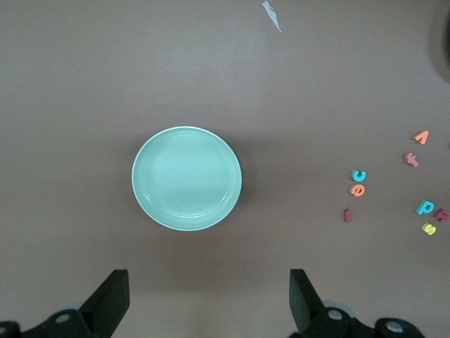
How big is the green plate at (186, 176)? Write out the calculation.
Real size ≈ 19.7 cm
Edges: (131, 178), (241, 178)
Size in pixels = 241 - 131 = 110 px
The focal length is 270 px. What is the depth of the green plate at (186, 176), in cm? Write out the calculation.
Depth = focal length · real size / size in pixels = 270 · 19.7 / 110 = 48.4 cm
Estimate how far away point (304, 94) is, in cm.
48.8
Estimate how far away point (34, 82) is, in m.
0.461
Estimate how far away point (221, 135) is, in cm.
50.0
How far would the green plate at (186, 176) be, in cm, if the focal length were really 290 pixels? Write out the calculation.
Depth = focal length · real size / size in pixels = 290 · 19.7 / 110 = 51.9 cm
